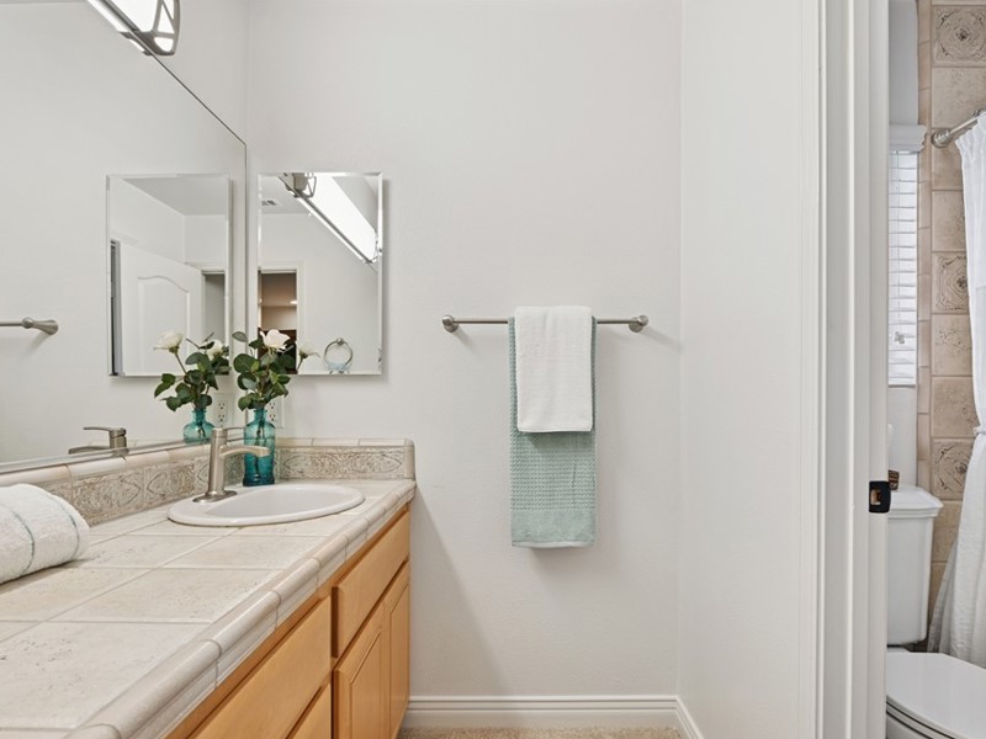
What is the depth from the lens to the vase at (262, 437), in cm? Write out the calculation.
Opposite edges: (259, 407), (258, 486)
Physical size across the view ≈ 24.8 cm
Size in the image = √((259 - 258)² + (486 - 407)²) = 79 px
Focal length ≈ 490 px
Depth = focal length · physical size / size in the image = 490 · 24.8 / 79 = 153.8 cm
